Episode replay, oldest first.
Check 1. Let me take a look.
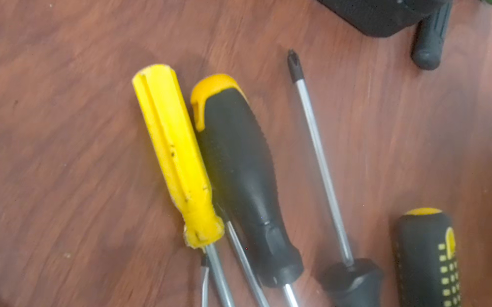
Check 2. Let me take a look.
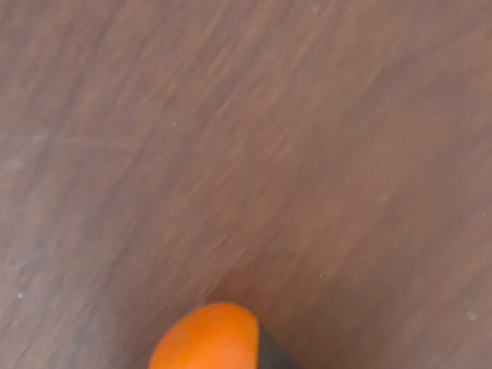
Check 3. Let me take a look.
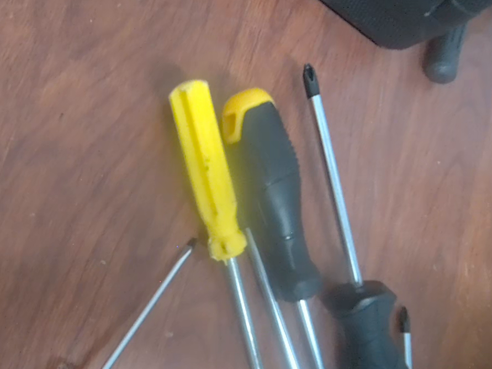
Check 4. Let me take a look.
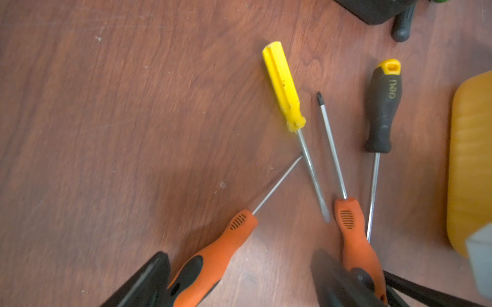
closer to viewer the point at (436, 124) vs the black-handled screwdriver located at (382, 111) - the black-handled screwdriver located at (382, 111)
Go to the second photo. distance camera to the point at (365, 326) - 9.7 centimetres
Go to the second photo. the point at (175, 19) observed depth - 9.1 centimetres
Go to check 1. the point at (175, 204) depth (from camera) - 13.3 centimetres
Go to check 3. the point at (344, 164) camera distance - 22.1 centimetres
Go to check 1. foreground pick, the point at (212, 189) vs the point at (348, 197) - the point at (212, 189)
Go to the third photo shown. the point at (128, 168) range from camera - 14.9 centimetres
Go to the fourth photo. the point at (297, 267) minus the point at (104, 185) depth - 4.5 centimetres
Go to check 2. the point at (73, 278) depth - 9.8 centimetres
